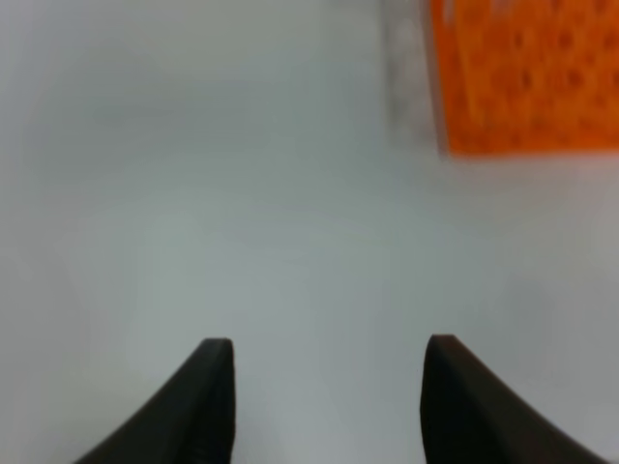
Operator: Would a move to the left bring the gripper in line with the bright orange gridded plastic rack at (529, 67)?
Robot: no
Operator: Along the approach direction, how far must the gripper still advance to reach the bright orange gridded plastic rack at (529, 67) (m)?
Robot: approximately 0.287 m
